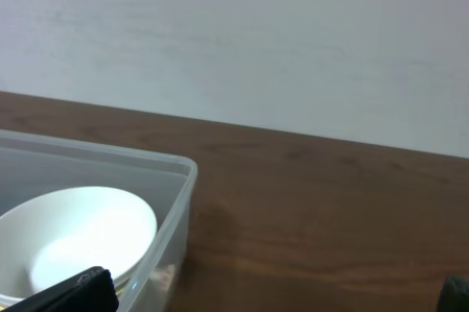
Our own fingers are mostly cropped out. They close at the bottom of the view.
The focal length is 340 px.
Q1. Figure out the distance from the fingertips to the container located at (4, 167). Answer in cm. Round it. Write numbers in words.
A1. Thirty-three centimetres

